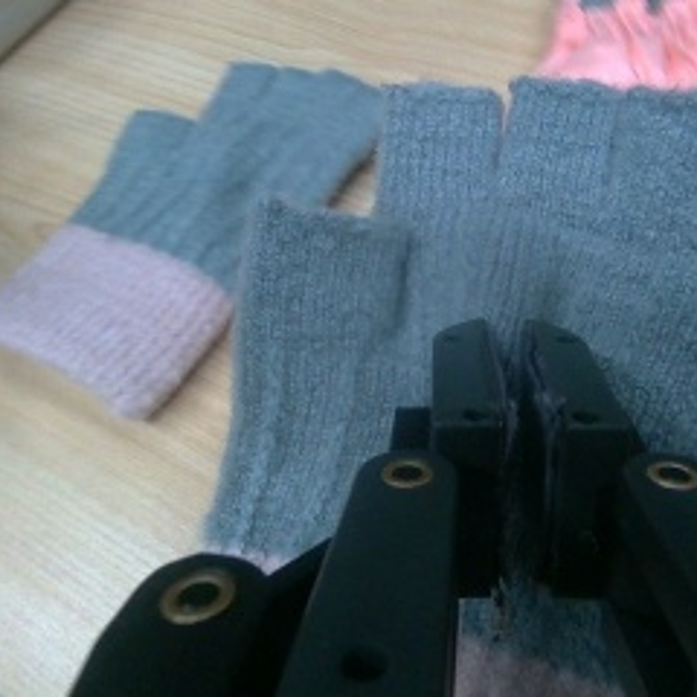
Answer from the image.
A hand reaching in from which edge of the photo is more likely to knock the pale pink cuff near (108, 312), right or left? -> left
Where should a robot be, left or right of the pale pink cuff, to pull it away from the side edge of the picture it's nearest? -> right
